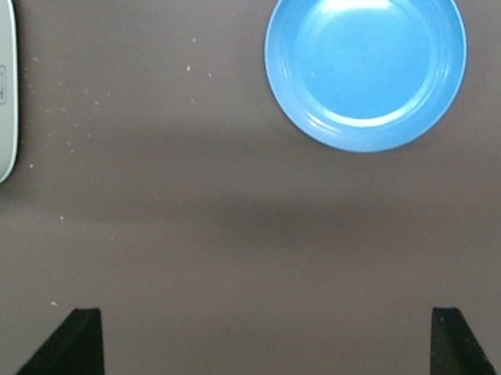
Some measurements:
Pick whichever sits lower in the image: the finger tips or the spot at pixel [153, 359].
The spot at pixel [153, 359]
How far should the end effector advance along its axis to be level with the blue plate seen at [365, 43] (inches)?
16.2 inches
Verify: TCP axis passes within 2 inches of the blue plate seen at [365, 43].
No
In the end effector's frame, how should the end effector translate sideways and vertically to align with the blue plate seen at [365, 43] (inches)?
Right 2.8 inches, then up 3.6 inches
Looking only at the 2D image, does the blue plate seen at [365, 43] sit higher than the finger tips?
Yes
